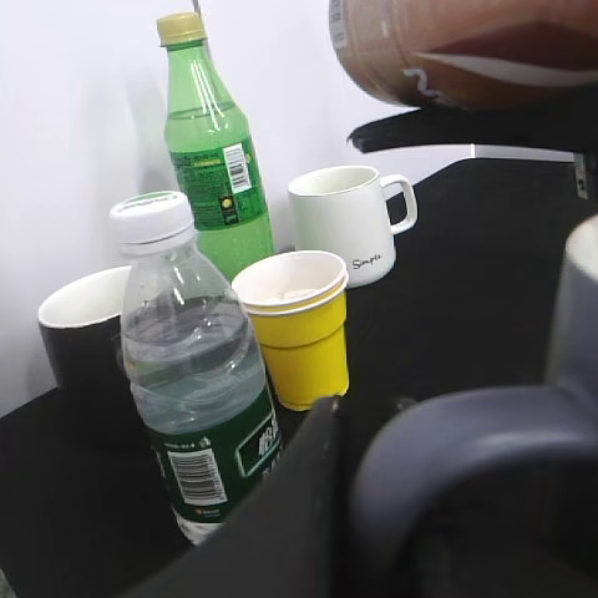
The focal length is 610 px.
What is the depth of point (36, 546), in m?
0.313
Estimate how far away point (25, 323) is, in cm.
43.7
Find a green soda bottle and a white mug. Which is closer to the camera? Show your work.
Green soda bottle: pixel (214, 142), depth ≈ 42.8 cm
White mug: pixel (344, 223), depth ≈ 51.1 cm
Comparison: 42.8 < 51.1
Closer to the camera: green soda bottle
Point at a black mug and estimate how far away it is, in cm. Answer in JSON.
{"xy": [82, 338], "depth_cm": 35.4}
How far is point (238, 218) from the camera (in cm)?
44.7
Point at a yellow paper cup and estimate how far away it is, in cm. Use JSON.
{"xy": [298, 327], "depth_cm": 35.3}
